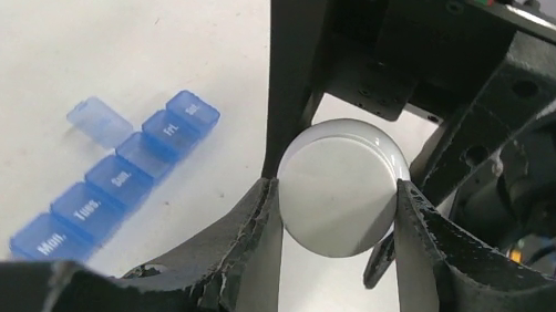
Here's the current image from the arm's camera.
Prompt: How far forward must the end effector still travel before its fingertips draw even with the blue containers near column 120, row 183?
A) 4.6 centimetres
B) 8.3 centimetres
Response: B

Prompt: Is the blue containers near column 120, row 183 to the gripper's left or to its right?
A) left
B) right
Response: A

